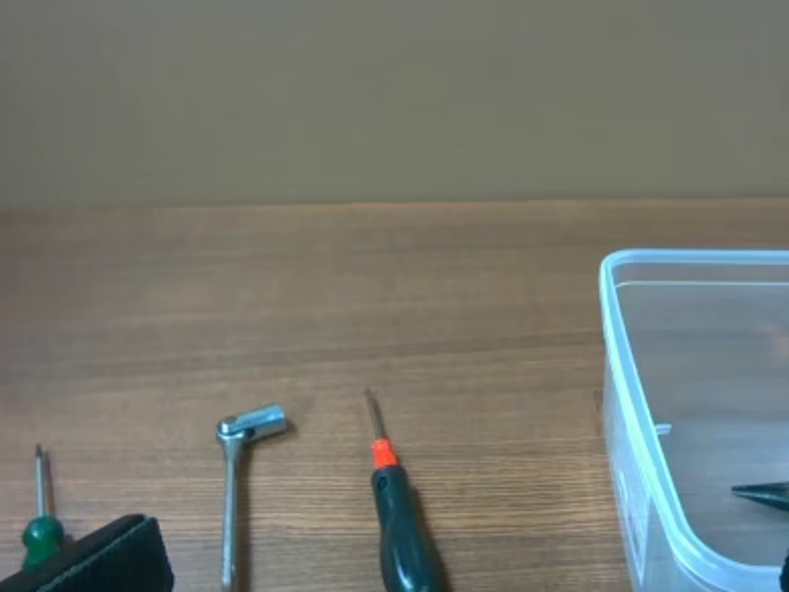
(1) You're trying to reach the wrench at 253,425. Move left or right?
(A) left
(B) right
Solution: A
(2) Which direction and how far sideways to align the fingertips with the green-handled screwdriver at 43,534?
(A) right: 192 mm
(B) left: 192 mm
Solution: B
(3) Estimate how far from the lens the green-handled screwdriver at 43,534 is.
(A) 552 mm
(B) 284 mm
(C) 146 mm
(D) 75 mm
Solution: B
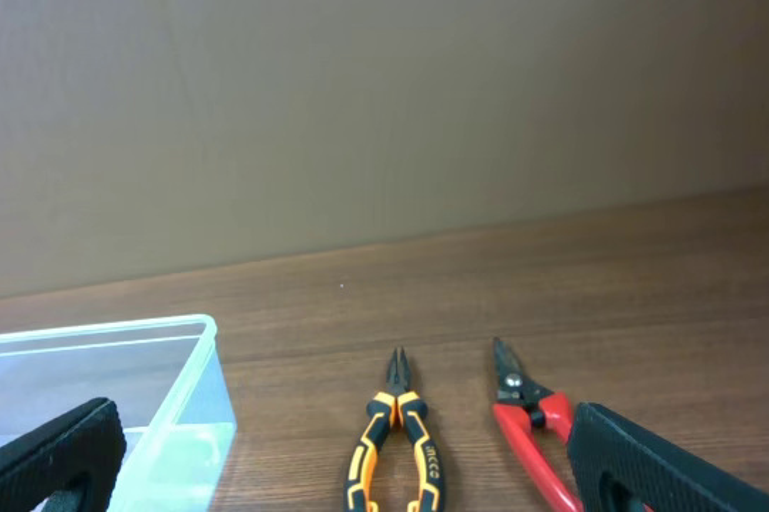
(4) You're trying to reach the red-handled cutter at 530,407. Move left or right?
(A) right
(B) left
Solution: A
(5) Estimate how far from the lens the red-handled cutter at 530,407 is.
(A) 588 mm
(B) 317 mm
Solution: B
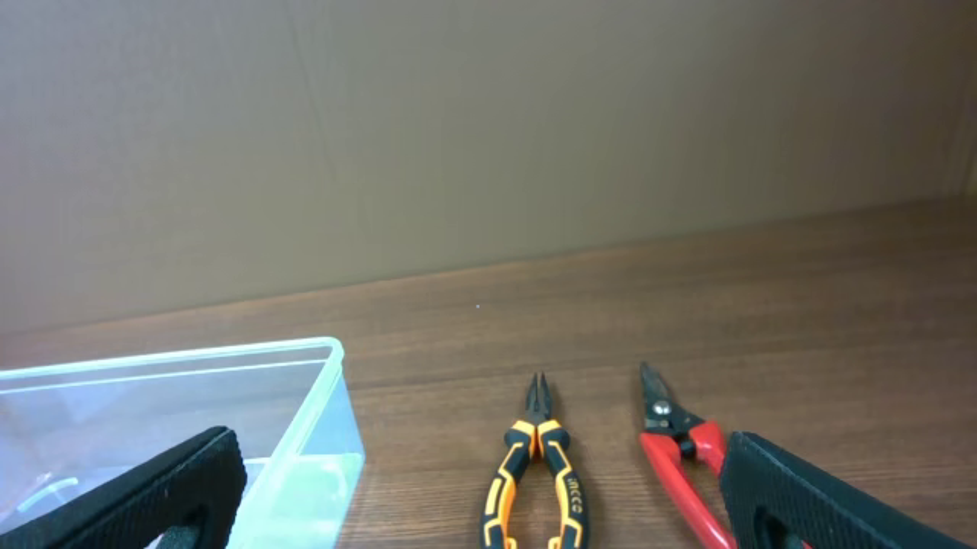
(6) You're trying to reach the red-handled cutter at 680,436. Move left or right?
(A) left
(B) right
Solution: B
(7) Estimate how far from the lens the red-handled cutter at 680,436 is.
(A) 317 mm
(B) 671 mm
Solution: A
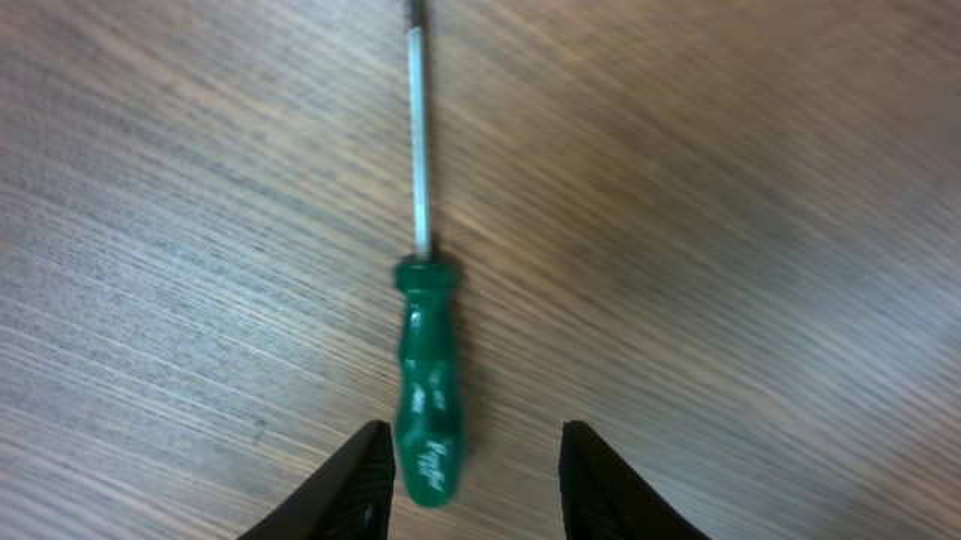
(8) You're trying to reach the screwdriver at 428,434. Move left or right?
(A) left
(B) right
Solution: A
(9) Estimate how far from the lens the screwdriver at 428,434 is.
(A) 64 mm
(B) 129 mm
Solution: B
